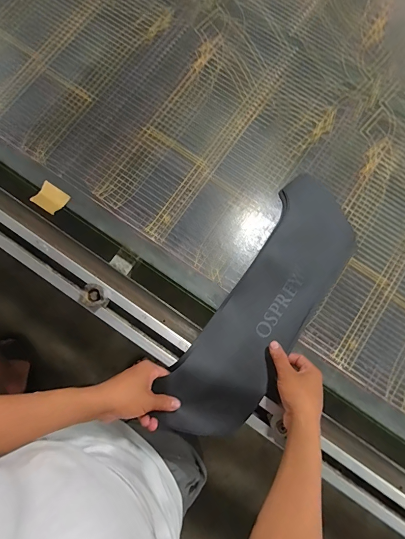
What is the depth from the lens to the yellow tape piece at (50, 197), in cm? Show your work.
Edges: (38, 191), (63, 207)
Actual size across the view ≈ 5.5 cm
Size in the image = √((63 - 38)² + (207 - 191)²) = 30 px
Focal length ≈ 330 px
Distance = focal length · actual size / size in the image = 330 · 5.5 / 30 = 60.5 cm
